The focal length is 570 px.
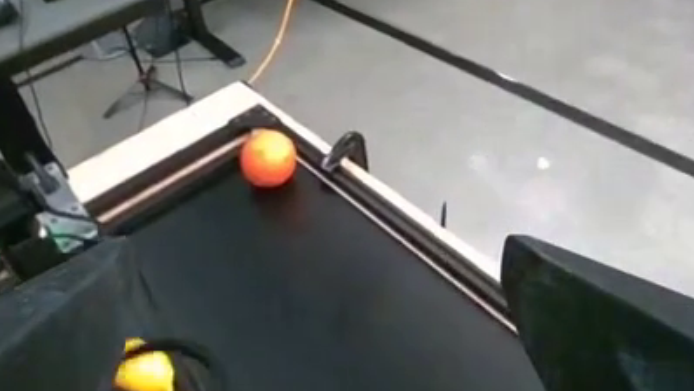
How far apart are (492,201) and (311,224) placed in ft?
4.194

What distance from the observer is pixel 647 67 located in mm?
2343

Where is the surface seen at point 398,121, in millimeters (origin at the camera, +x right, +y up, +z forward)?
(191, 292, 2240)

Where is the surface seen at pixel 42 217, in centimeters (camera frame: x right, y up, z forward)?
(-40.3, -3.0, 70.7)

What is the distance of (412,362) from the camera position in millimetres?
577

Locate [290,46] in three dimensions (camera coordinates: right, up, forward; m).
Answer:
(-0.285, 0.736, 2.745)

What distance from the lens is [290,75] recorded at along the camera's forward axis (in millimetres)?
2547

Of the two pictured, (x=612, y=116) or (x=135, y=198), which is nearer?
(x=135, y=198)

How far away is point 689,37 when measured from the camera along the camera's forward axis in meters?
2.461

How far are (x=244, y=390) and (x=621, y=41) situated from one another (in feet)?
8.010

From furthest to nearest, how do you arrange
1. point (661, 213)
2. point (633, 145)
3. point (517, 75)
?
point (517, 75) → point (633, 145) → point (661, 213)

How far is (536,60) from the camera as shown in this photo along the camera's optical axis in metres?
2.448

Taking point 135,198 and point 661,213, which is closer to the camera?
point 135,198

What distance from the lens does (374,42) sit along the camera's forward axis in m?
2.687

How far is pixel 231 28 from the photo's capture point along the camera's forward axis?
291.1 centimetres

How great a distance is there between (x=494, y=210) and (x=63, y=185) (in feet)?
4.616

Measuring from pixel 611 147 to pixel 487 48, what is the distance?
0.765m

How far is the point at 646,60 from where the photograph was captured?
7.819 feet

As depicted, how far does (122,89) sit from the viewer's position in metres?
2.503

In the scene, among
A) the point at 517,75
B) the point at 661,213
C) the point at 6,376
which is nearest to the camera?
the point at 6,376

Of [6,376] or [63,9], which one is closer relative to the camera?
[6,376]

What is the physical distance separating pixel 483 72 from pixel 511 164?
58.1cm

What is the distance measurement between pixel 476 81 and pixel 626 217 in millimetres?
842
